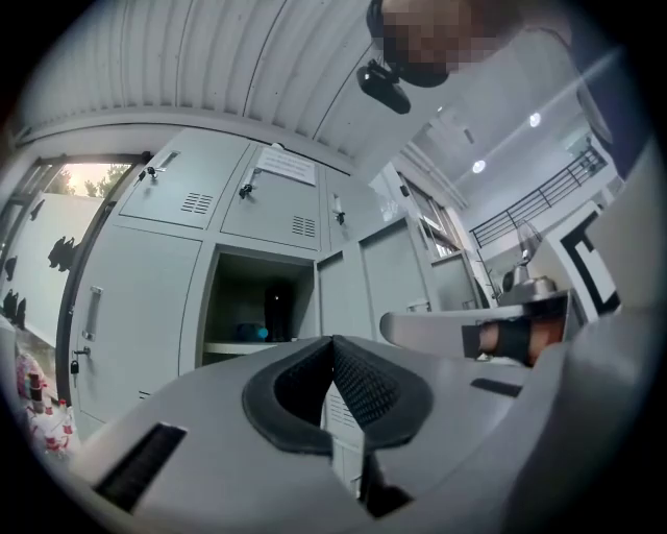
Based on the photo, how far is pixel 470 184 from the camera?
4016 millimetres

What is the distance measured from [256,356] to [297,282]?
1.507ft

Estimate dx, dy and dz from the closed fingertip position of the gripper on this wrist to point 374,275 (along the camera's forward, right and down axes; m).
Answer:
(0.168, 0.069, -0.028)

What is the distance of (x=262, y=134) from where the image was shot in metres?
1.095

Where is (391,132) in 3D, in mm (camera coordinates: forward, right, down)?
(1113, 526, -1143)

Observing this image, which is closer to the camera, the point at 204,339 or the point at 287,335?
the point at 204,339

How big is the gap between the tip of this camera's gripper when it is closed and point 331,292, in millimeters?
245

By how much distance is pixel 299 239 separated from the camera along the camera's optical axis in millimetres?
413

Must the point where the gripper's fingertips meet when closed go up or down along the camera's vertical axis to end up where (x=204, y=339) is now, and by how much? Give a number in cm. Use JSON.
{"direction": "down", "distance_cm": 10.4}

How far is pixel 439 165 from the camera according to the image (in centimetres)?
360.1

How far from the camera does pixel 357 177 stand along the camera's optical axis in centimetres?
157.5

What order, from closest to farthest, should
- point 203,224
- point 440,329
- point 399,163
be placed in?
point 440,329
point 203,224
point 399,163

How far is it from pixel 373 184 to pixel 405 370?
2139 millimetres

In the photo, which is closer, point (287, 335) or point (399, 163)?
point (287, 335)

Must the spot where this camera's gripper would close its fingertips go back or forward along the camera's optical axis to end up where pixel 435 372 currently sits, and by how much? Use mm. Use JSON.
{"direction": "back", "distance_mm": 56}

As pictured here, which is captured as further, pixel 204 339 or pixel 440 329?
pixel 204 339

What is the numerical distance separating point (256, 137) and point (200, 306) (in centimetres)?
153.8

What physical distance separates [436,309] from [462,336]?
0.445ft

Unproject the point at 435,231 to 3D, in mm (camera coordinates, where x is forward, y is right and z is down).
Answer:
(3010, 2227, -665)

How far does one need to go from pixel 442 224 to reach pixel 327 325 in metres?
5.156

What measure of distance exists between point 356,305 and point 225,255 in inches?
12.47

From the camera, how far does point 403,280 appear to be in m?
0.236

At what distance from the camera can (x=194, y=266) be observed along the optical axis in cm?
25.9

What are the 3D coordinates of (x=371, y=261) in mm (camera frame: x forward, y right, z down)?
(291, 75, -1)

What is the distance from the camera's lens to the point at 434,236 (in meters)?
2.963

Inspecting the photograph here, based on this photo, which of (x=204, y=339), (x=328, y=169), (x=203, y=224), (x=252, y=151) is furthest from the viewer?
(x=328, y=169)

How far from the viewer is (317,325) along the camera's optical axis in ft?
1.113
